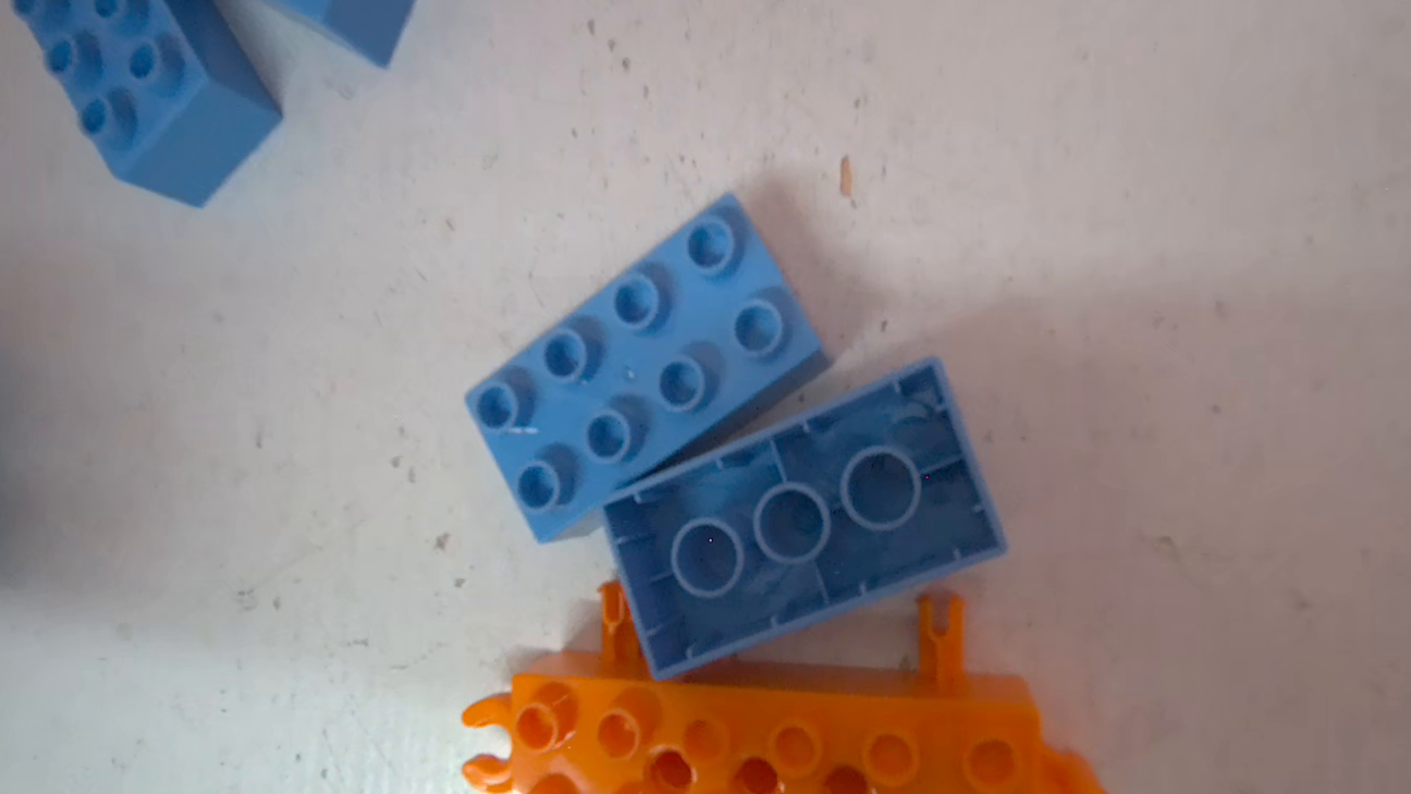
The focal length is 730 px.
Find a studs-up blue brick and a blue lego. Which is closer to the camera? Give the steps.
Studs-up blue brick: at (692, 341), depth ≈ 13.2 cm
Blue lego: at (176, 109), depth ≈ 15.6 cm
Depths: 13.2 < 15.6
Closer to the camera: studs-up blue brick
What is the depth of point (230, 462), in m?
0.17
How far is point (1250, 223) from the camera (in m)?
0.13
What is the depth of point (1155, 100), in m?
0.13
